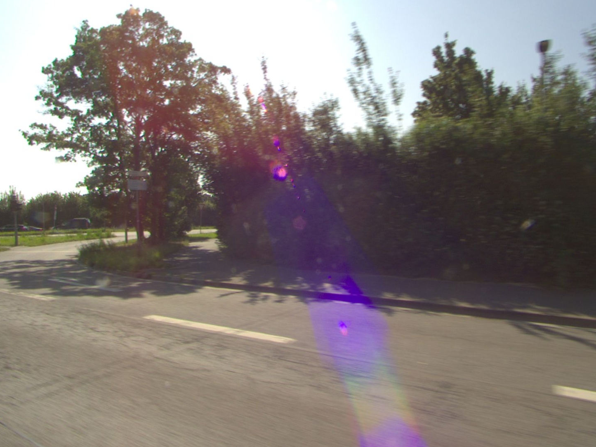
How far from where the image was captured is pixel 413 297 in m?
8.09

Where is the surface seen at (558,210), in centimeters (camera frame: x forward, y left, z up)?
(851, -555, 27)

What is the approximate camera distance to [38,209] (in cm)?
5708

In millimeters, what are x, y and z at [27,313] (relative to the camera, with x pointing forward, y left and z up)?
(7291, 4803, -1532)

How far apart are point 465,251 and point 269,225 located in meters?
6.43

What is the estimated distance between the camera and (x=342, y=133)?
450 inches

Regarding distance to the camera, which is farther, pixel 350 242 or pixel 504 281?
pixel 350 242

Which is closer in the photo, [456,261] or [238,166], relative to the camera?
[456,261]

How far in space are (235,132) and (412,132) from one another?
6.12m

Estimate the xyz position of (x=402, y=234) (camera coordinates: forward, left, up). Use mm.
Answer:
(10348, -2691, -267)

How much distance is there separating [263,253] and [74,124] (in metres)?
17.2

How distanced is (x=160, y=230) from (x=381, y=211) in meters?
18.4

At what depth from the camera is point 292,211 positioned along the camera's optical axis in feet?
41.0

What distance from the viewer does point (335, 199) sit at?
1122 cm

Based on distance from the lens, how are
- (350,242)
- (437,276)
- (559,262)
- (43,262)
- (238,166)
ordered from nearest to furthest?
1. (559,262)
2. (437,276)
3. (350,242)
4. (238,166)
5. (43,262)

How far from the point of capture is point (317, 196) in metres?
11.8

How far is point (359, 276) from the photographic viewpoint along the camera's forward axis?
10.6m

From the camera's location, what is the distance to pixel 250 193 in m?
14.3

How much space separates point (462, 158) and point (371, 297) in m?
4.11

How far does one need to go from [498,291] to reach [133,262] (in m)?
11.2

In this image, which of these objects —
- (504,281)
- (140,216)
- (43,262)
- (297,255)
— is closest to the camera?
(504,281)

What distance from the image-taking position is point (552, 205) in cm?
860

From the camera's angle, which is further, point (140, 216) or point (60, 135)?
point (60, 135)
